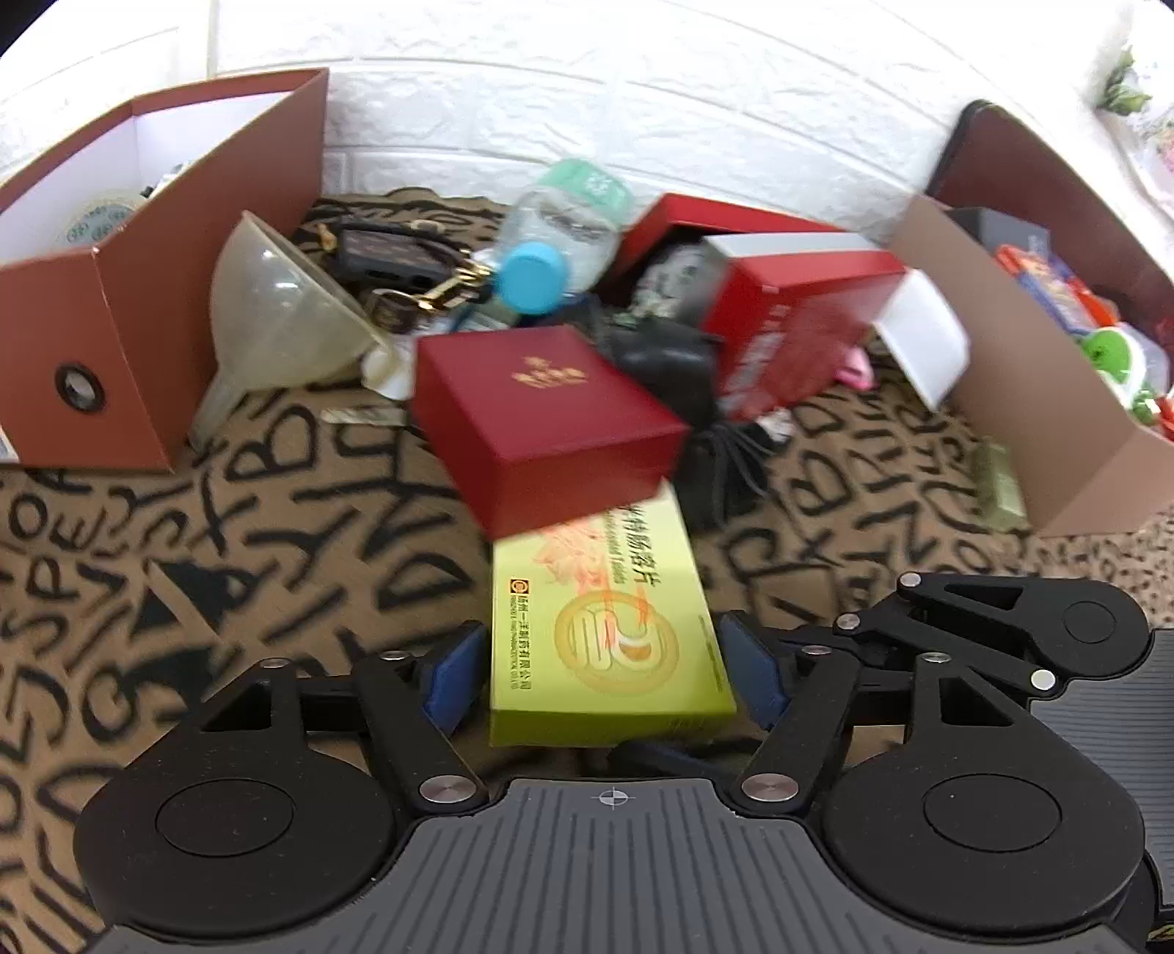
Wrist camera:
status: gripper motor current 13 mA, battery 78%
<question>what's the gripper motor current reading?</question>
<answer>13 mA</answer>
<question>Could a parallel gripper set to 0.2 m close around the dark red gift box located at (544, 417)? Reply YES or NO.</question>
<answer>YES</answer>
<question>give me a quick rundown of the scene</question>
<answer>A gripper is reaching over a brown cloth printed with black lettering, with a medicine box between its jaws. Behind that is a pile of clutter including small boxes, a funnel and a clear bottle, with a larger open box on each side. A white brick-patterned wall runs along the back.</answer>
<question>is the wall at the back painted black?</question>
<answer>No, it's a white brick-patterned wall.</answer>
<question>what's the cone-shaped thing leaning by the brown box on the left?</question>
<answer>It's a translucent plastic funnel.</answer>
